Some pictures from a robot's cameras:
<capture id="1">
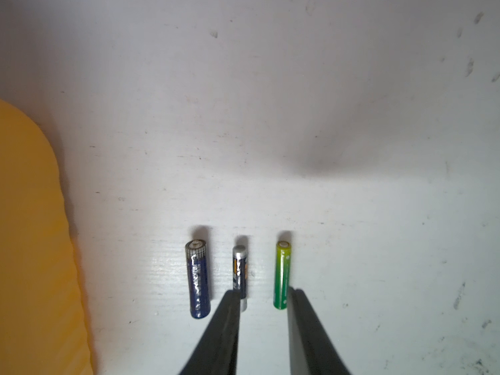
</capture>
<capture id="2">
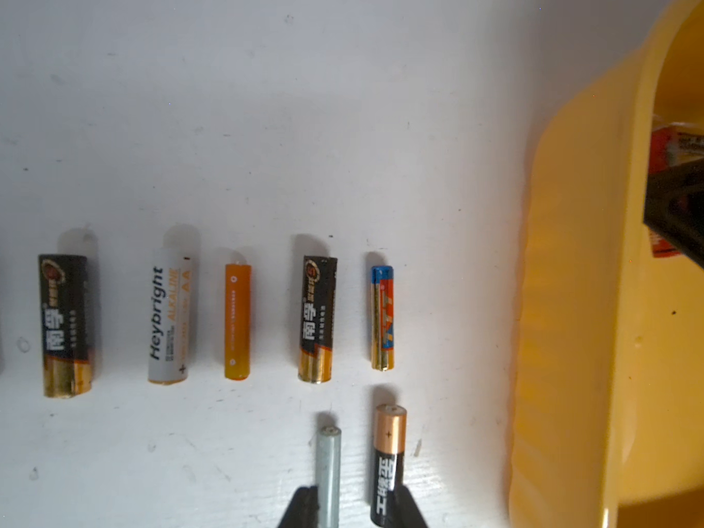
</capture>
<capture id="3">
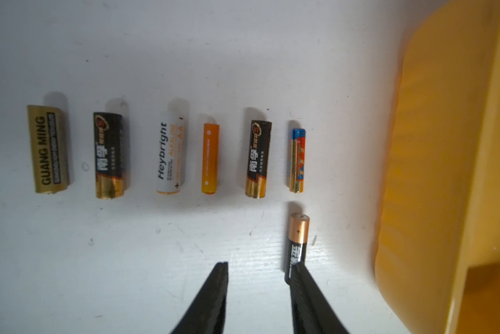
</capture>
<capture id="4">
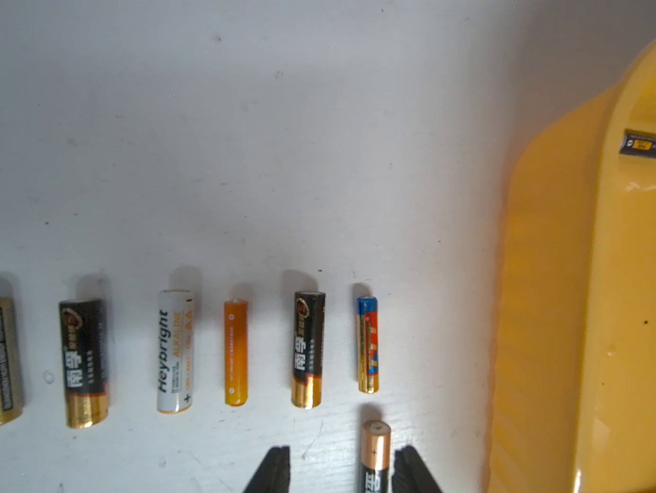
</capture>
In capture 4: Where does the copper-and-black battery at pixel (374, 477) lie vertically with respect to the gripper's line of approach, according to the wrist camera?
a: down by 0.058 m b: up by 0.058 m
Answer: a
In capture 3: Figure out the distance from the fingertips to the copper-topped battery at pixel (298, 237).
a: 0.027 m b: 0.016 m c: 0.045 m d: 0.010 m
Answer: c
